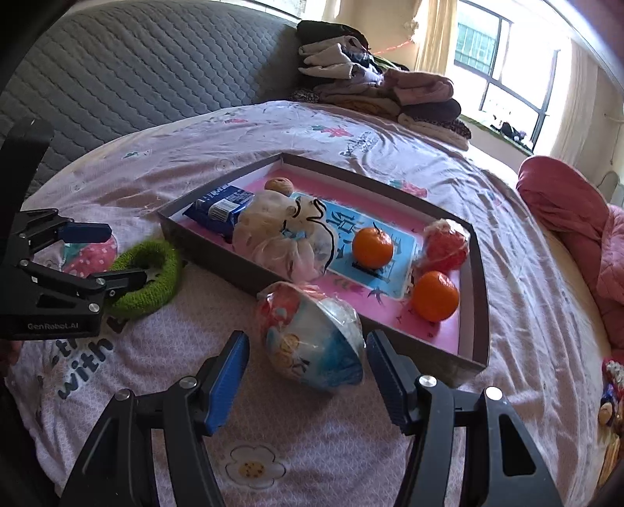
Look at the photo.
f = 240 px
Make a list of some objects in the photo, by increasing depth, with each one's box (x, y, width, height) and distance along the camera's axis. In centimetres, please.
- colorful plastic-wrapped package: [256, 282, 108, 108], 10.7 cm
- orange tangerine: [411, 271, 49, 52], 16.4 cm
- green fuzzy ring: [107, 240, 75, 79], 17.1 cm
- colorful plastic-wrapped package: [417, 219, 53, 54], 19.5 cm
- orange tangerine: [352, 226, 42, 43], 20.0 cm
- blue snack packet: [183, 184, 71, 58], 20.9 cm
- folded clothes stack: [292, 21, 180, 129], 87.7 cm

